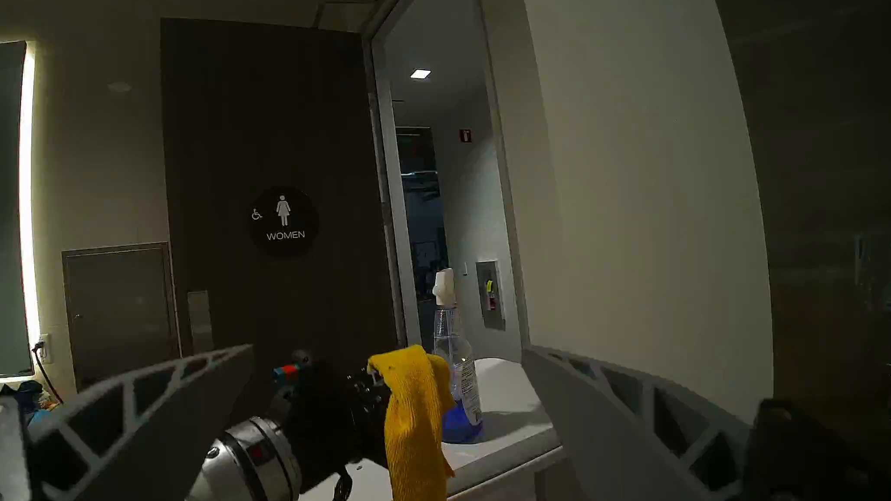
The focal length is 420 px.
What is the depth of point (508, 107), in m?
1.095
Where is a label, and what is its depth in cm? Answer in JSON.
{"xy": [470, 395], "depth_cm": 66.2}
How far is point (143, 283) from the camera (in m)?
1.677
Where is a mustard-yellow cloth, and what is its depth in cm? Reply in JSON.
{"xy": [416, 377], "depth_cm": 37.1}
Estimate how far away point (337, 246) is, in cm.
185.2
